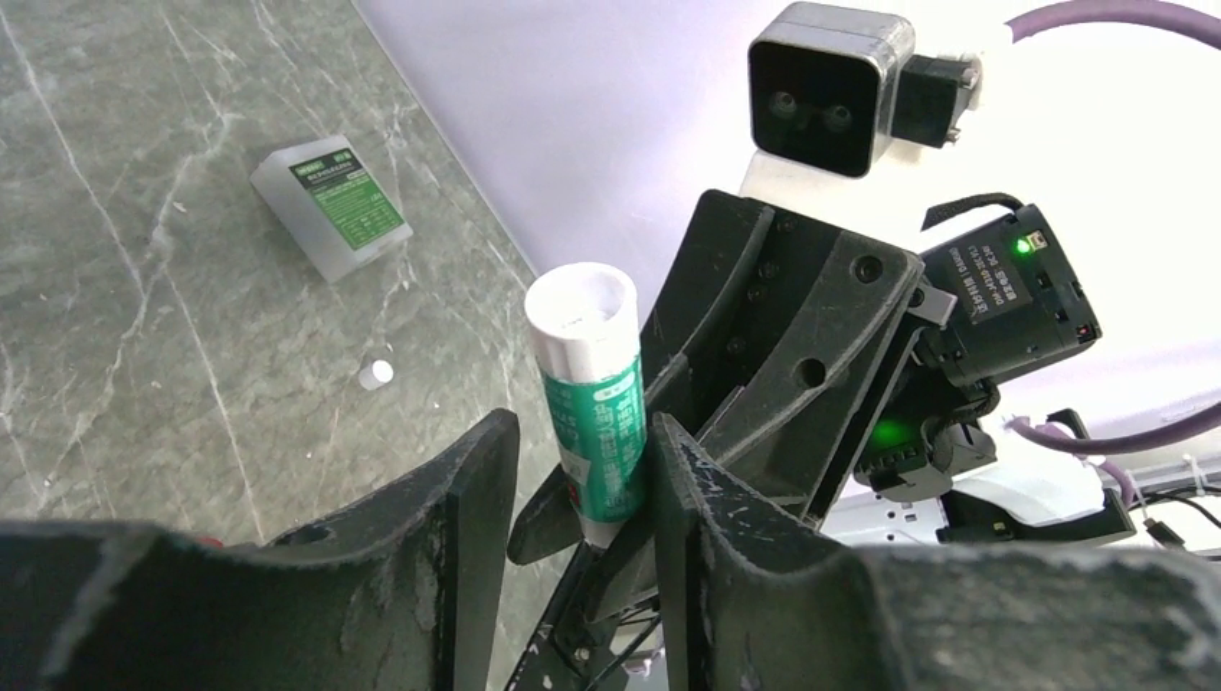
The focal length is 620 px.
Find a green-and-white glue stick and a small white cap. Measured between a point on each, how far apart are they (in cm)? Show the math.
Green-and-white glue stick: pixel (582, 317), depth ≈ 10.7 cm
Small white cap: pixel (379, 373), depth ≈ 51.4 cm
Difference across the image ≈ 18.7 cm
Depth difference = 51.4 − 10.7 = 40.7 cm
Straight-line distance = √(difference across the image² + depth difference²) = √(18.7² + 40.7²) = 44.8 cm
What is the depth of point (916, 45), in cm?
16.6
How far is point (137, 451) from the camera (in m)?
0.372
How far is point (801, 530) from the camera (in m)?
0.080
